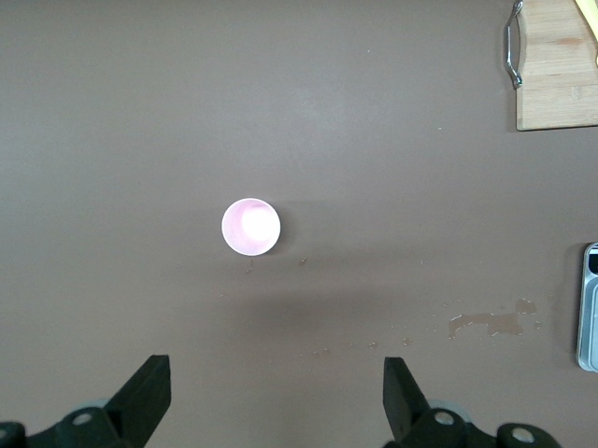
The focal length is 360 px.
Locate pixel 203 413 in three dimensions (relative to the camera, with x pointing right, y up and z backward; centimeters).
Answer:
(-16.5, -31.0, -60.1)

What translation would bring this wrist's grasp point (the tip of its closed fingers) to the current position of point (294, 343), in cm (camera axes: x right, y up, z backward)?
(-0.1, -12.3, -41.7)

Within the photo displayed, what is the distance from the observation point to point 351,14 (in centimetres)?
51.2

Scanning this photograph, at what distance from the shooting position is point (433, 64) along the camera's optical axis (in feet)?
1.70

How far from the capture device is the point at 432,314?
57.1 centimetres

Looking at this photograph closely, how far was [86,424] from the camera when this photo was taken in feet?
0.33

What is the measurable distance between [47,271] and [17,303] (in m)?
0.08

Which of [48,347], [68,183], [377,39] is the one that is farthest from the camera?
[48,347]

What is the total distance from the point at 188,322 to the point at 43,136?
36.0cm

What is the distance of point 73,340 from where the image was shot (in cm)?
58.8

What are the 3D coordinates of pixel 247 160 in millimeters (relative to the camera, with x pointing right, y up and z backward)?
(-82, 102, -543)

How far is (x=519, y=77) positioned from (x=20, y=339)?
0.88 metres

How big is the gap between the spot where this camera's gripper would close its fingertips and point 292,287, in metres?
0.41

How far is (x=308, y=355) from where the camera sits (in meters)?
0.58

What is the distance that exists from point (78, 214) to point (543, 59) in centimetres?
72.5

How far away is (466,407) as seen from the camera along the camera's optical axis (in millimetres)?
591

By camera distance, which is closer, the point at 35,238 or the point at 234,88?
the point at 234,88

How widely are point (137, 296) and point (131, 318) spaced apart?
0.04 meters

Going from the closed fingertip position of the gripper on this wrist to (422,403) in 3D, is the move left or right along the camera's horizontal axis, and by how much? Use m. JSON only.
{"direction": "right", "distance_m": 0.049}

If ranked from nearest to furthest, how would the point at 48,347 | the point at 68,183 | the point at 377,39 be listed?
the point at 377,39
the point at 68,183
the point at 48,347

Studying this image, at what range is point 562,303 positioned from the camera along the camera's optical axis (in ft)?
1.85

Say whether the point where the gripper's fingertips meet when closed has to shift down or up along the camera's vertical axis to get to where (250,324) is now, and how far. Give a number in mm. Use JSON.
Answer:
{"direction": "down", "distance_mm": 92}

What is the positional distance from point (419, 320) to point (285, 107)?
1.273 ft

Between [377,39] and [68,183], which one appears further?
[68,183]

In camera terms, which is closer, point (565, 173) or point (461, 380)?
point (565, 173)

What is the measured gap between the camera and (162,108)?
1.754 feet

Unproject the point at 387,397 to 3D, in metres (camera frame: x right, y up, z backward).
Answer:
(0.034, -0.067, -0.143)
